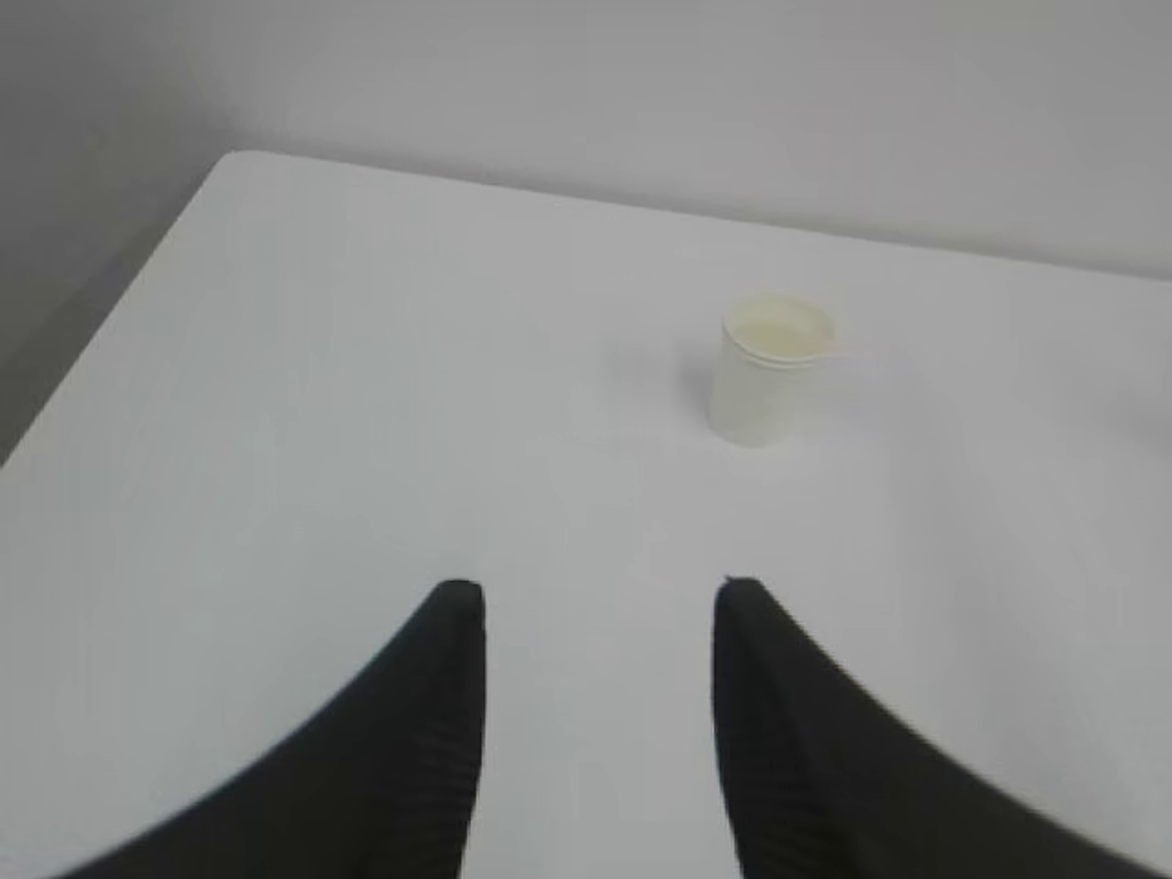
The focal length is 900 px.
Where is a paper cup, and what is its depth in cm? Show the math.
Location: (775, 334)
Opposite edges: (740, 443), (788, 299)
Apparent span = sqrt((788 - 740)^2 + (443 - 299)^2) = 152 px
Physical span: about 9.9 cm
Depth = focal length * physical span / apparent span = 900 * 9.9 / 152 = 58.6 cm
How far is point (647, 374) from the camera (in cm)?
63.8
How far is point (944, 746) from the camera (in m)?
0.455
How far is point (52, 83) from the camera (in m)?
0.780
